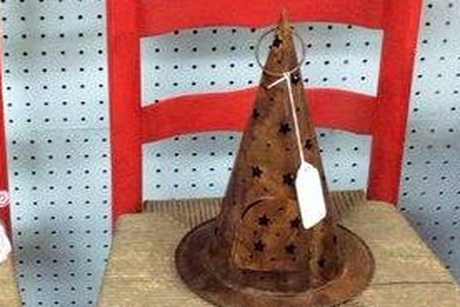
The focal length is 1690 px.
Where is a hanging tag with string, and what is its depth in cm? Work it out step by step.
Pixel: (305, 169)
Opposite edges: (294, 34), (315, 226)
Span in the image = √((315 - 294)² + (226 - 34)²) = 193 px
Physical span ≈ 19.5 cm
Distance = focal length · physical span / span in the image = 1690 · 19.5 / 193 = 170.8 cm
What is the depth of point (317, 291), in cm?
175.1
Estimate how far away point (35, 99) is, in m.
2.072
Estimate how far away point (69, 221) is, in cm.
217.2
